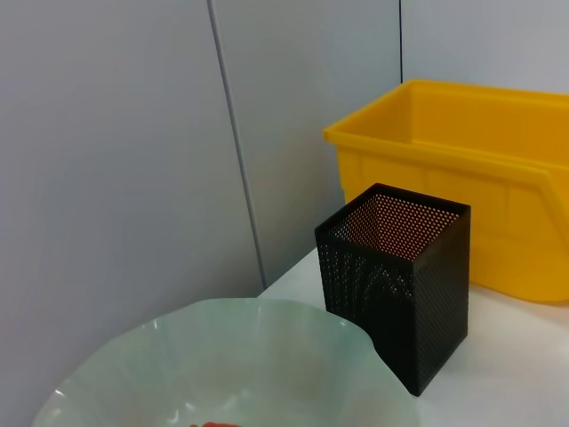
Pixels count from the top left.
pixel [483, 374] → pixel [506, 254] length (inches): 3.5
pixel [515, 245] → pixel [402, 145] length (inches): 4.2
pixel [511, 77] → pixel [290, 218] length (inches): 15.0
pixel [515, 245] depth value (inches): 15.3
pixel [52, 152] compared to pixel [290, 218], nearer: pixel [52, 152]
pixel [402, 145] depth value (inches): 16.0
